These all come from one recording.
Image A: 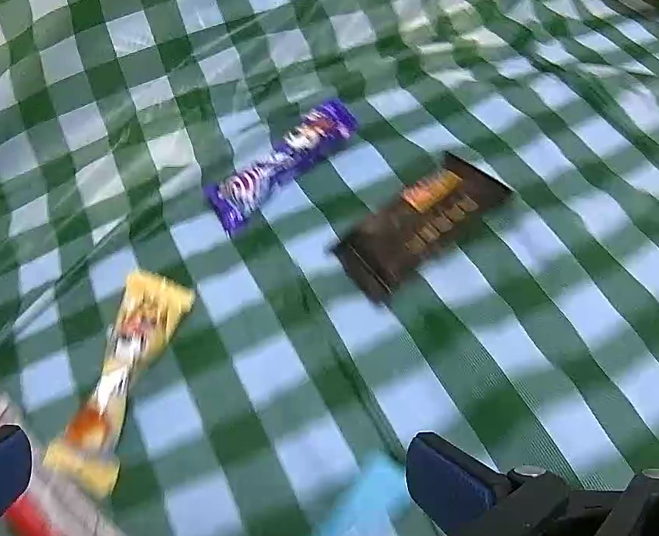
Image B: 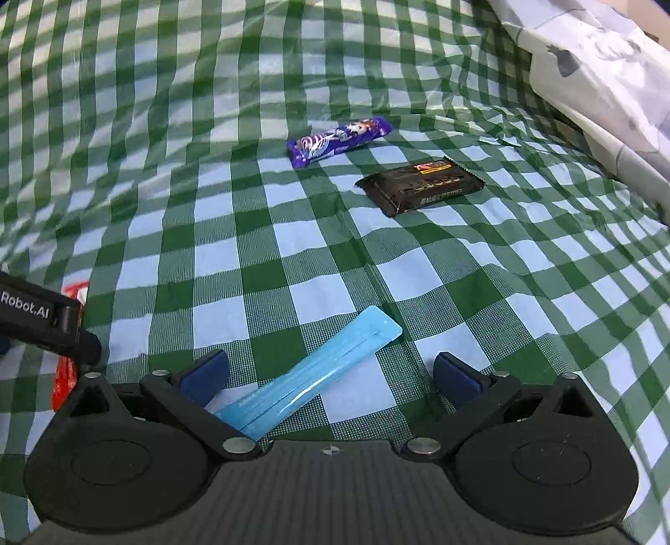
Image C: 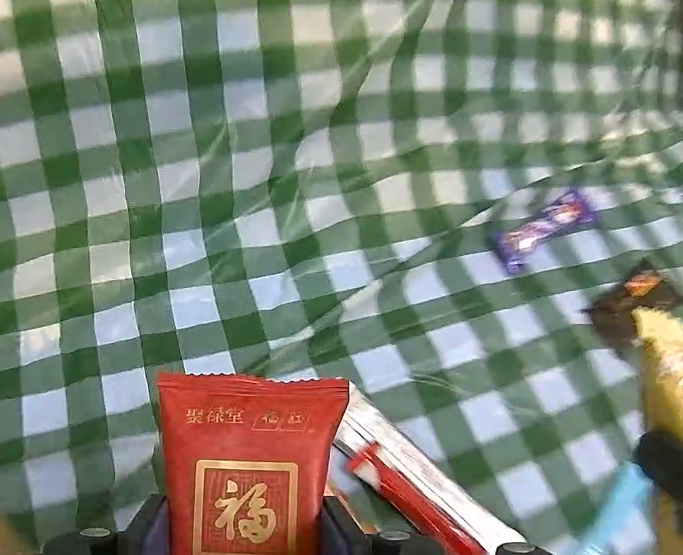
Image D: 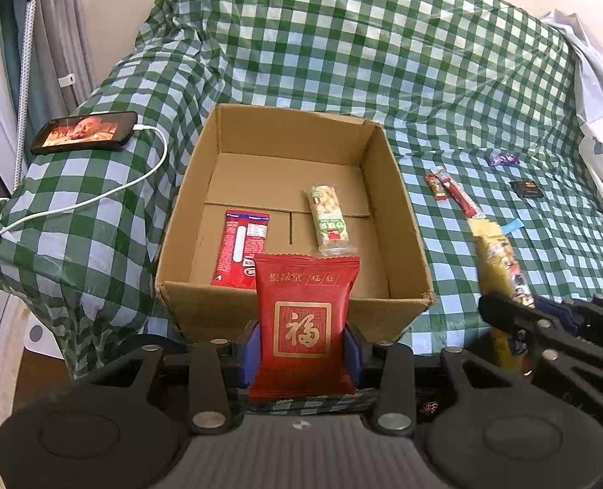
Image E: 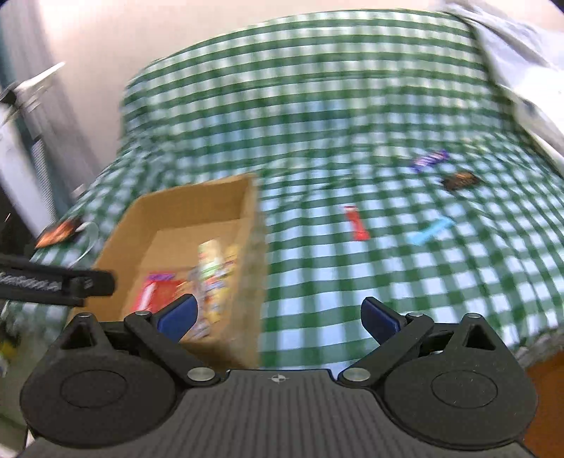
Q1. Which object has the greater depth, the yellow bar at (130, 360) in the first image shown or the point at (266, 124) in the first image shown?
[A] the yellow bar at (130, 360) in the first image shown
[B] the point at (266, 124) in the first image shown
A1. B

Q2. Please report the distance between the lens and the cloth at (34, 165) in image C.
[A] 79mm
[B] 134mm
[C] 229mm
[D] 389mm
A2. D

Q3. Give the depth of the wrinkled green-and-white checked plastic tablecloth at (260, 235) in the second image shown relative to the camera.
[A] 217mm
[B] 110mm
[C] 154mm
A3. A

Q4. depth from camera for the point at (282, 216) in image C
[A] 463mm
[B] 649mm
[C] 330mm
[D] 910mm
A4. A

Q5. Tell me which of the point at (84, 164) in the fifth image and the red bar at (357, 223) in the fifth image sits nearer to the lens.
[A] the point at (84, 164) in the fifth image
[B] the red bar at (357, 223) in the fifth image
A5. B

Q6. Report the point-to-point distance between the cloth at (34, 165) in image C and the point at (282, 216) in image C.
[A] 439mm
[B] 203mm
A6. B

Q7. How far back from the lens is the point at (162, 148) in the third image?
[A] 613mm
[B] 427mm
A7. B

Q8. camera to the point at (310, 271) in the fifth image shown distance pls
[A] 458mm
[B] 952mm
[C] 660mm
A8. A

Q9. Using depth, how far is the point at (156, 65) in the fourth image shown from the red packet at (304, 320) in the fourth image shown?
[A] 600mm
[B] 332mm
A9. A

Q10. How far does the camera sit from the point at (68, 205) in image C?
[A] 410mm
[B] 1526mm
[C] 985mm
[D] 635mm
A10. A

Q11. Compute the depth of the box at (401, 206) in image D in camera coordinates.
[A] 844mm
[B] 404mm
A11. B

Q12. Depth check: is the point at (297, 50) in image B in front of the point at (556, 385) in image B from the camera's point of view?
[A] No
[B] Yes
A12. A

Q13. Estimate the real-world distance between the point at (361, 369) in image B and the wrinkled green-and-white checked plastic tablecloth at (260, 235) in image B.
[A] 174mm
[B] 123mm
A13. B

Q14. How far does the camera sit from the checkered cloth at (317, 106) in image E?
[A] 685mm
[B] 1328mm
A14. A

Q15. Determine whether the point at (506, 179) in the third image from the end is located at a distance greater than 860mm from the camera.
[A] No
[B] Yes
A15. A

